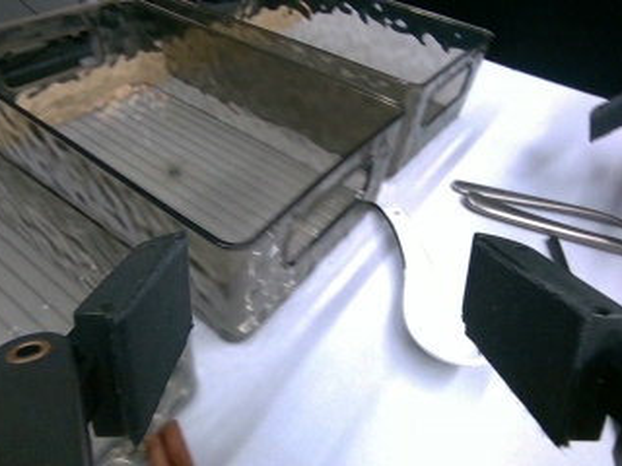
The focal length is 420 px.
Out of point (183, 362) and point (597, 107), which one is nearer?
point (183, 362)

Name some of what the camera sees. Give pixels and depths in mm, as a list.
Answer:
- white spoon (430, 311): 235 mm

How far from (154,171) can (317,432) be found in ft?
0.68

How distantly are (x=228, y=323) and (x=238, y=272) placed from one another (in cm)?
4.3

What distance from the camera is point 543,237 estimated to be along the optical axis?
0.30m

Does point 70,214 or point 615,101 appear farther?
point 615,101

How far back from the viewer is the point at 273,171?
31.6cm

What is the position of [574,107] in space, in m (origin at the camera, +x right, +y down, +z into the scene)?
(0.272, -0.130, 0.446)

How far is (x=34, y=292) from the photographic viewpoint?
0.722 ft

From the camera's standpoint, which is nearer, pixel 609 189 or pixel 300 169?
pixel 300 169

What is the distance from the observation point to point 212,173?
1.004ft

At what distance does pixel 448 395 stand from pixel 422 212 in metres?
0.13

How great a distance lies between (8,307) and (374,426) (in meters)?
0.20

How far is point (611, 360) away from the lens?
68mm

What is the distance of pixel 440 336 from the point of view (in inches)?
8.72

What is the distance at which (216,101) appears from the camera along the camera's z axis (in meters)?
0.34

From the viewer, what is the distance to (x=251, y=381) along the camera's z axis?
0.21 meters

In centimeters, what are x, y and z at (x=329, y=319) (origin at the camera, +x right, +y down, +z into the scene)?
(1.0, 4.8, 23.6)
